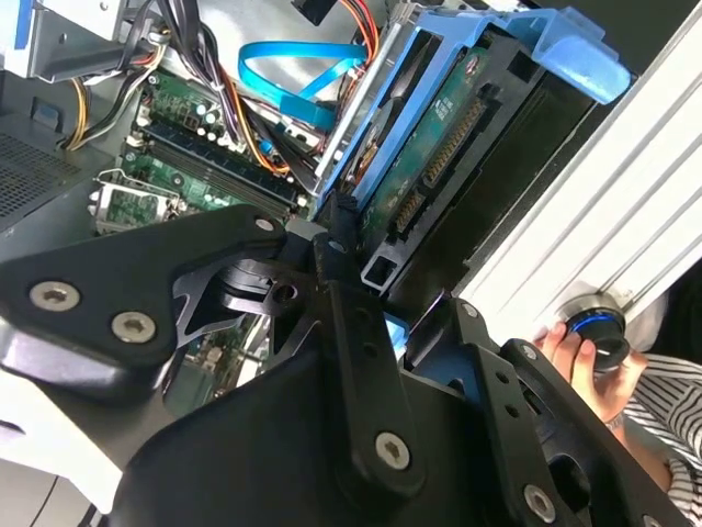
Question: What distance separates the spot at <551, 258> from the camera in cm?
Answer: 44.0 cm

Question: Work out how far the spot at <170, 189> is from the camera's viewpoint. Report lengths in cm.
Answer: 39.2 cm

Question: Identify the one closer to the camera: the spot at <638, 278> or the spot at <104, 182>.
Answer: the spot at <104, 182>

